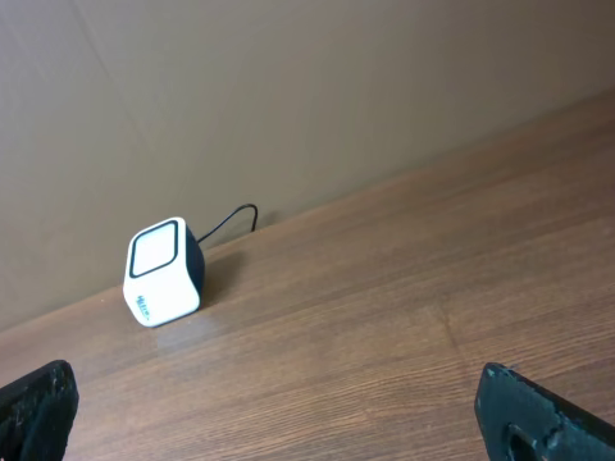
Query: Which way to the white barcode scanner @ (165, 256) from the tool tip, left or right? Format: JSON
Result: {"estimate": "left"}
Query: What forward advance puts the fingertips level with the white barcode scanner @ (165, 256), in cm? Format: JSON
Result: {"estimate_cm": 38.7}
